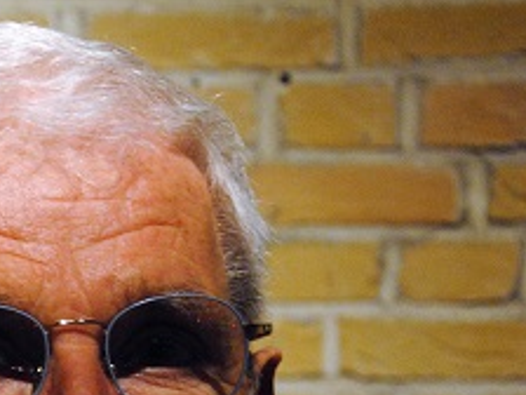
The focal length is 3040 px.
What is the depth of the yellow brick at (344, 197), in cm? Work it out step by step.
Opposite edges: (257, 192), (458, 192)
Real size ≈ 18.0 cm
Size in the image = 458 - 257 = 201 px
Depth = focal length * real size / size in the image = 3040 * 18.0 / 201 = 272.2 cm
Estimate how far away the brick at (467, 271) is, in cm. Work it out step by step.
Opposite edges: (399, 270), (520, 270)
Real size ≈ 10.0 cm
Size in the image = 520 - 399 = 121 px
Depth = focal length * real size / size in the image = 3040 * 10.0 / 121 = 251.2 cm
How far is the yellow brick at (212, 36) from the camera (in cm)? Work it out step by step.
Opposite edges: (99, 39), (335, 39)
Real size ≈ 21.0 cm
Size in the image = 335 - 99 = 236 px
Depth = focal length * real size / size in the image = 3040 * 21.0 / 236 = 270.5 cm
